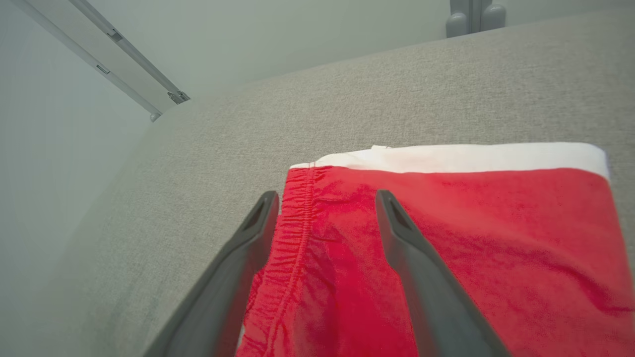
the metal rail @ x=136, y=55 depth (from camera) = 32 inches
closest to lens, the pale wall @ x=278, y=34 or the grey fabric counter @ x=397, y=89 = The grey fabric counter
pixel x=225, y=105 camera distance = 15 inches
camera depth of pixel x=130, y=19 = 28 inches
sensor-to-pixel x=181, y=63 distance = 32 inches
